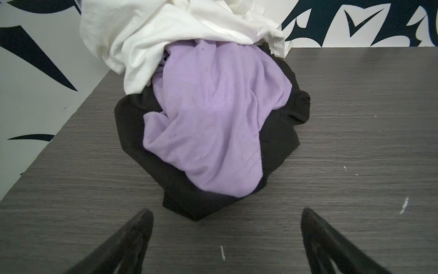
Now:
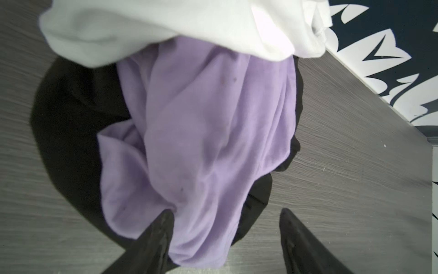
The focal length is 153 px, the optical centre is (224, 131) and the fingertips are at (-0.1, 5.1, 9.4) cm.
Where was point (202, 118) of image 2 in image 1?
[189, 77]
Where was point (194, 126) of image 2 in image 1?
[186, 83]
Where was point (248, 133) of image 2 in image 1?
[227, 76]
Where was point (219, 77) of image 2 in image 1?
[195, 53]
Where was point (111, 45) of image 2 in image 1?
[146, 68]
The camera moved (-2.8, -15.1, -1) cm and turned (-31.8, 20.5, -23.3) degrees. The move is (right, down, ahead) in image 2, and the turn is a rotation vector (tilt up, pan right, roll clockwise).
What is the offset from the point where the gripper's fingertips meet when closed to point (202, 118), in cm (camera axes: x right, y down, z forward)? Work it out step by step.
Same point in image 1: (189, 77)
Lens distortion: small
Corrected for the turn = (189, 77) rotated by (31.8, -20.5, 23.3) degrees = (154, -125)
Shift in y = -125 - 118 = -243 px
Pixels from centre = -125 - 131 = -256 px
Depth = (focal length * move down - pixels from centre * move ahead) / shift = (153 * (-15.1) - (-256) * (-1)) / (-243) = (-2310.3 - 256) / (-243) = -2566.3 / (-243) = 10.6 cm
Right of the camera = (x - centre x) * depth / focal length = (202 - 224) * 10.6 / 153 = -1.5 cm
Down from the camera = (y - centre y) * depth / focal length = (118 - 131) * 10.6 / 153 = -0.9 cm
From the fingertips = (right, down, depth) - fingertips = (-1.5, -0.9, 10.6) - (-0.1, 5.1, 9.4) = (-1.4, -6.0, 1.2) cm
Would closing now pinch that exact spot? no
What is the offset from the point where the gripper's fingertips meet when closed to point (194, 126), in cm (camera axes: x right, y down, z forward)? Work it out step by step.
Same point in image 1: (186, 83)
Lens distortion: small
Corrected for the turn = (186, 83) rotated by (31.8, -20.5, 23.3) degrees = (145, -114)
Shift in y = -114 - 126 = -240 px
Pixels from centre = -114 - 131 = -245 px
Depth = (focal length * move down - pixels from centre * move ahead) / shift = (153 * (-15.1) - (-245) * (-1)) / (-240) = (-2310.3 - 245) / (-240) = -2555.3 / (-240) = 10.6 cm
Right of the camera = (x - centre x) * depth / focal length = (194 - 224) * 10.6 / 153 = -2.1 cm
Down from the camera = (y - centre y) * depth / focal length = (126 - 131) * 10.6 / 153 = -0.3 cm
From the fingertips = (right, down, depth) - fingertips = (-2.1, -0.3, 10.6) - (-0.1, 5.1, 9.4) = (-2.0, -5.4, 1.2) cm
Would closing now pinch that exact spot? no
